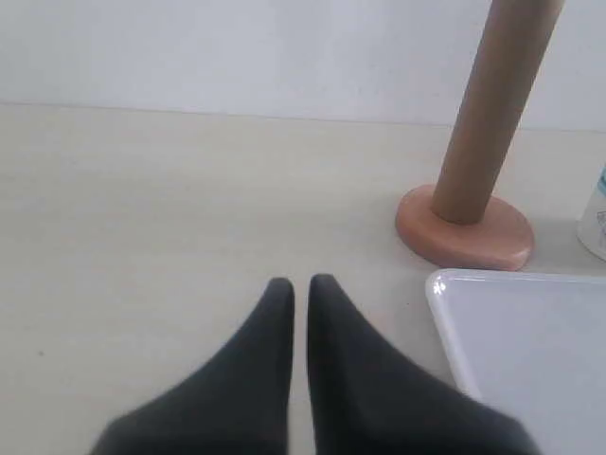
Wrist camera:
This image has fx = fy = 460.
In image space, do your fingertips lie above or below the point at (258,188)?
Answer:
below
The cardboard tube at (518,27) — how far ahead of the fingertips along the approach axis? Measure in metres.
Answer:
0.277
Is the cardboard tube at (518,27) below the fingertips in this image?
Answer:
no
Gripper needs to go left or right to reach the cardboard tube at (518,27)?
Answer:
right
